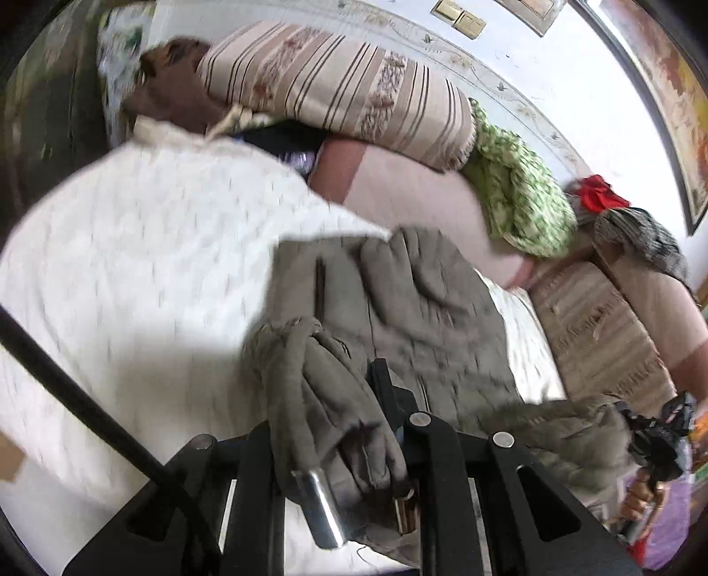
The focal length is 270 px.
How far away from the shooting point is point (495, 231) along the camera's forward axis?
71.6cm

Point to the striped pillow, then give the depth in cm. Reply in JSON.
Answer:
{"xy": [336, 89], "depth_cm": 49.7}

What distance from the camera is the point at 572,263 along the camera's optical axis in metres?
0.745

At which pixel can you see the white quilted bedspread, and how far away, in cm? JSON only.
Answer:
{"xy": [132, 266], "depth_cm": 30.0}

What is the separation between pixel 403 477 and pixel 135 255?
43.9cm

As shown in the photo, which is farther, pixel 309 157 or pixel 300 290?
pixel 309 157

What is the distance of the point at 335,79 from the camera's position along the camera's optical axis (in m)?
0.491

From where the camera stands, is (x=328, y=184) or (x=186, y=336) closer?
(x=186, y=336)

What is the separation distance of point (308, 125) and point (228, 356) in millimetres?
634

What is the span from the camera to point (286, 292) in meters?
0.360

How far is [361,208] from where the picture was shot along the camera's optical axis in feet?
2.242

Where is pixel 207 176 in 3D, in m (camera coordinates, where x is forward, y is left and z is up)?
(0.487, 0.313, 0.259)

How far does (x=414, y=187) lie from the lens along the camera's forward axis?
2.177 ft

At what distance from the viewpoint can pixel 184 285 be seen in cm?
32.9

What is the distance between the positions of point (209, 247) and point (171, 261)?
7.3 cm

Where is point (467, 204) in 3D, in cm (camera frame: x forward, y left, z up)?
(70.8, -33.2, 26.6)

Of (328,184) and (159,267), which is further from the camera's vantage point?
(328,184)

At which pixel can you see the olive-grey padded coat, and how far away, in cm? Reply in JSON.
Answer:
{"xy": [411, 301], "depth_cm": 38.6}

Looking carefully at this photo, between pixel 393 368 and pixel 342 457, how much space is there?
315mm

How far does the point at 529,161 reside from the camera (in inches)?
22.60
